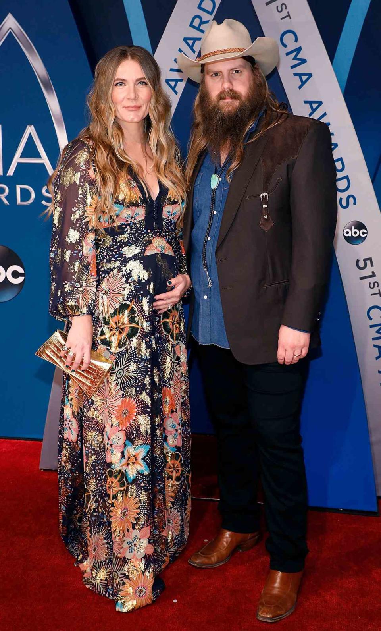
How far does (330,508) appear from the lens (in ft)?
9.59

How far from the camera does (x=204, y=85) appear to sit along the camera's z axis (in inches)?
94.4

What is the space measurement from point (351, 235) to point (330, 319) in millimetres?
403

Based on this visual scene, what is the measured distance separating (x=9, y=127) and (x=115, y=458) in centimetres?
195

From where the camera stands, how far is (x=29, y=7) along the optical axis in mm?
3109

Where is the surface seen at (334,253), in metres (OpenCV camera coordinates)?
(0.67, -0.29, 2.85)

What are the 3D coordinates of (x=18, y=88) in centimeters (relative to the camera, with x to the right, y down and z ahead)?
(-90, -118, 320)

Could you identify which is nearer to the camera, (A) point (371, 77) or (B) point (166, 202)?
(B) point (166, 202)

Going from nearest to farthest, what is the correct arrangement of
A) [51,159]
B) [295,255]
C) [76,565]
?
[295,255]
[76,565]
[51,159]

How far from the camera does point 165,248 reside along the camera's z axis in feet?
7.48

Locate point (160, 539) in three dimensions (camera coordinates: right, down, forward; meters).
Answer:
(-0.12, 0.86, 2.36)

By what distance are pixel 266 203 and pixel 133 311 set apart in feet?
1.97

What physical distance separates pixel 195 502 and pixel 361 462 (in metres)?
0.82

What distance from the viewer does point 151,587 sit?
7.29 feet

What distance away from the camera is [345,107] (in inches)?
108

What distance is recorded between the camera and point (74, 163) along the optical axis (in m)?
2.13

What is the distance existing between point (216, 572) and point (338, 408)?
3.04ft

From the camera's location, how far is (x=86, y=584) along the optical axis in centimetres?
231

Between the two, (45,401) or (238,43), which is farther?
(45,401)

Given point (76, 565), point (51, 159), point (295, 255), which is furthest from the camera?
point (51, 159)

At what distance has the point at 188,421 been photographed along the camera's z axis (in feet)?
8.15

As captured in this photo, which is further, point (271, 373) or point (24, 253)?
point (24, 253)

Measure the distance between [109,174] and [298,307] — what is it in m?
0.80
